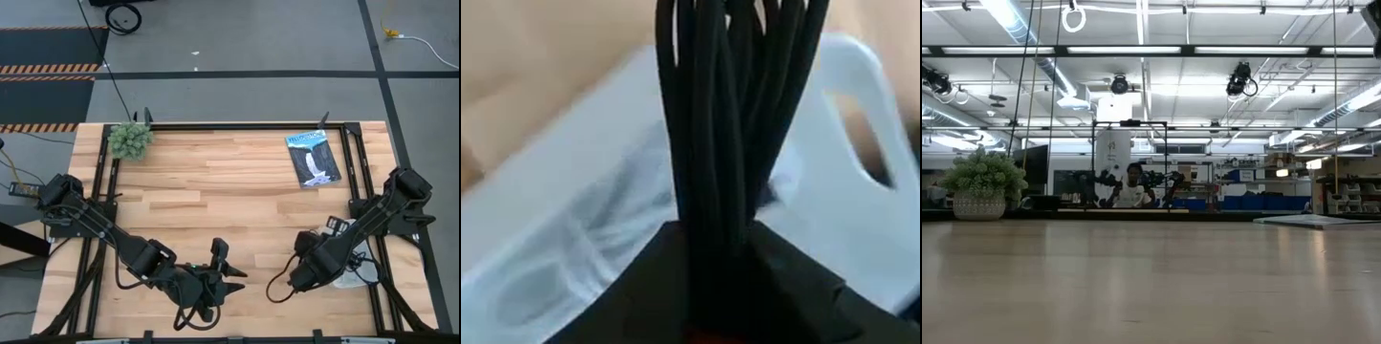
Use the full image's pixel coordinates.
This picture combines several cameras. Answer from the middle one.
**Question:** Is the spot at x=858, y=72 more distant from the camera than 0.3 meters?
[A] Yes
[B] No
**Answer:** B

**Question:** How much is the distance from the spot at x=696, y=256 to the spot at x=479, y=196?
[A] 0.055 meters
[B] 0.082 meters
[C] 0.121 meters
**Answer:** C

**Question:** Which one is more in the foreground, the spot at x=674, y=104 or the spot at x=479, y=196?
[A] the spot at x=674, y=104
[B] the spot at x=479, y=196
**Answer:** A

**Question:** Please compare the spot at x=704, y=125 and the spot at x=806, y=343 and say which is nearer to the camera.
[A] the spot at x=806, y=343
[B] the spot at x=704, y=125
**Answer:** A

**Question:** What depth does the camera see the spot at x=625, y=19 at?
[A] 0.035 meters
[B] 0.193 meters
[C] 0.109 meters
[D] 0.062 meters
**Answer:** B

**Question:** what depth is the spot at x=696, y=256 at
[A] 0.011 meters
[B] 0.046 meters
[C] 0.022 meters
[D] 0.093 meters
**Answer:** D

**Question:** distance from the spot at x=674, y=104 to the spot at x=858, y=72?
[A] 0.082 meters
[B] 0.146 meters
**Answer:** A

